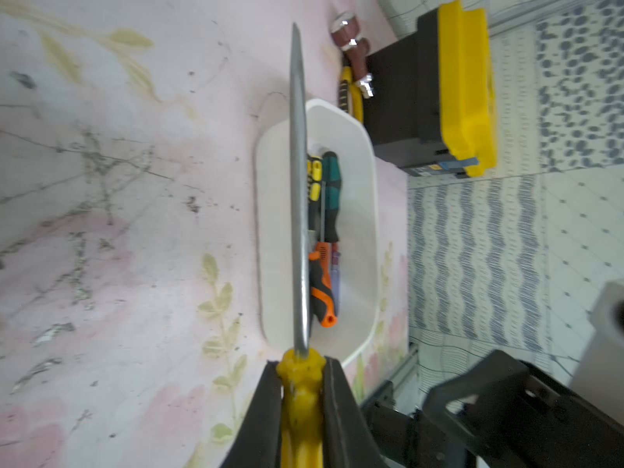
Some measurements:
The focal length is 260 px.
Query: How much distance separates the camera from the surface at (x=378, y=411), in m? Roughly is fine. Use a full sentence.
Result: The z-distance from the camera to the surface at (x=378, y=411) is 0.44 m.
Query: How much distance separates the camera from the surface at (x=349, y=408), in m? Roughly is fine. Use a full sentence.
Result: The z-distance from the camera to the surface at (x=349, y=408) is 0.07 m.
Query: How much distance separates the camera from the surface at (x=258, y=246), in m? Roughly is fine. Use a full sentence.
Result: The z-distance from the camera to the surface at (x=258, y=246) is 0.27 m.
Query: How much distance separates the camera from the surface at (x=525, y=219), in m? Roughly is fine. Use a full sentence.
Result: The z-distance from the camera to the surface at (x=525, y=219) is 0.60 m.
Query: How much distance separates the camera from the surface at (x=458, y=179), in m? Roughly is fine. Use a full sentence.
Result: The z-distance from the camera to the surface at (x=458, y=179) is 0.68 m.
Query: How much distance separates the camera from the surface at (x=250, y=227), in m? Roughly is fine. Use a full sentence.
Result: The z-distance from the camera to the surface at (x=250, y=227) is 0.26 m.
